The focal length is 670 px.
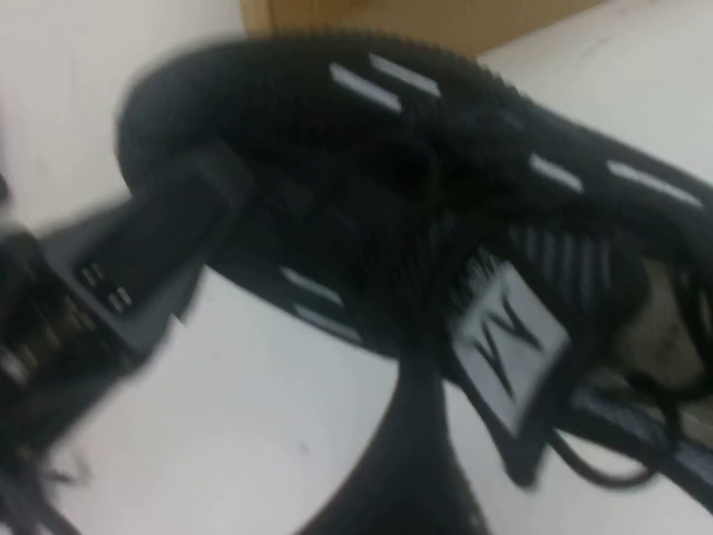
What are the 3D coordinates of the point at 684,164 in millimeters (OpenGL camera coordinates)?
(192, 63, -385)

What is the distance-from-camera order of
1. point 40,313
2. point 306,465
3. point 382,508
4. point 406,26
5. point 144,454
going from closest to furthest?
point 382,508, point 40,313, point 406,26, point 306,465, point 144,454

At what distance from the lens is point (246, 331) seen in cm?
58.4

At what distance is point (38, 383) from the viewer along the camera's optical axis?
8.41 inches

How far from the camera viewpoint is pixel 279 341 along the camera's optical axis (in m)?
0.563

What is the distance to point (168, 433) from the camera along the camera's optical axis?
63.9 centimetres

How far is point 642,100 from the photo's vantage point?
1.302ft

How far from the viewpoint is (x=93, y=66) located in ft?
2.256

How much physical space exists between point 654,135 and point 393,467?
37.1cm

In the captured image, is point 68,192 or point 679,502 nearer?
point 679,502

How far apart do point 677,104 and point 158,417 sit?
50.9 centimetres

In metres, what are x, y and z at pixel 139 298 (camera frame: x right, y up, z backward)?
(-0.073, -0.008, -0.238)

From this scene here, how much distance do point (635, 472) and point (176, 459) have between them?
0.407 metres

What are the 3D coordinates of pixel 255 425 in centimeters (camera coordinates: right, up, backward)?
(-7.9, -12.9, -57.7)

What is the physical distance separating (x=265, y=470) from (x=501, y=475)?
0.692ft

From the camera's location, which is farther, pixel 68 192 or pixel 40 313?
pixel 68 192

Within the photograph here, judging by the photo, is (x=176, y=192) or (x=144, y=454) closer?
(x=176, y=192)

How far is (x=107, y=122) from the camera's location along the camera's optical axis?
2.223 feet

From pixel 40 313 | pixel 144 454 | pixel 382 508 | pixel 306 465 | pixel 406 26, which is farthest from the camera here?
pixel 144 454

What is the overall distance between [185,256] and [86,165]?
518 mm

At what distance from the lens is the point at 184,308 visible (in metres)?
0.247

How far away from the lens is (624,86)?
40.2 centimetres

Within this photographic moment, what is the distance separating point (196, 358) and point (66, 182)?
0.846 ft
